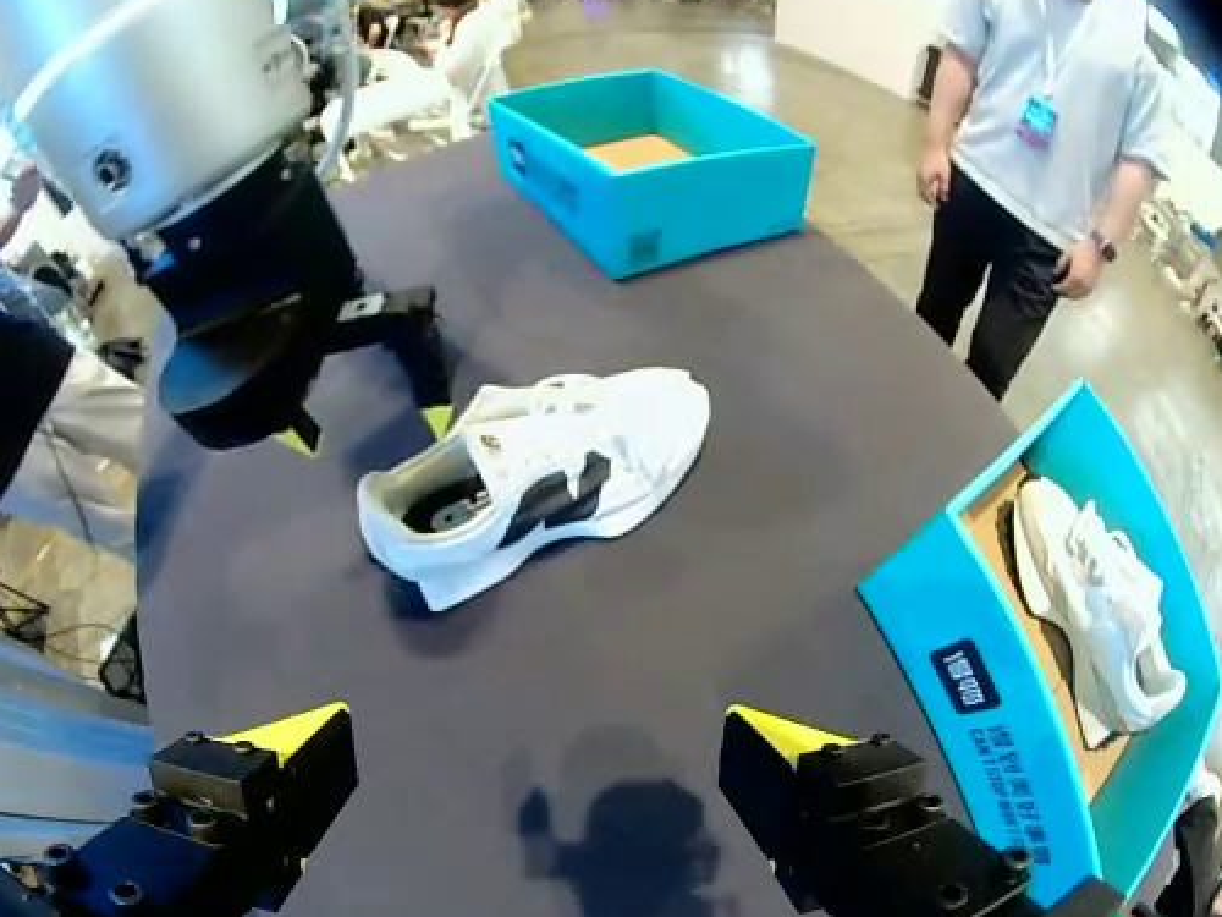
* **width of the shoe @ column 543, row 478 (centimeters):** 13
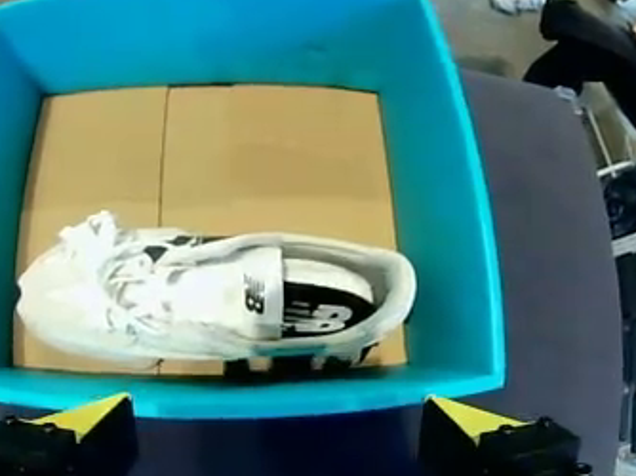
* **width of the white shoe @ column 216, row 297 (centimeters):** 7
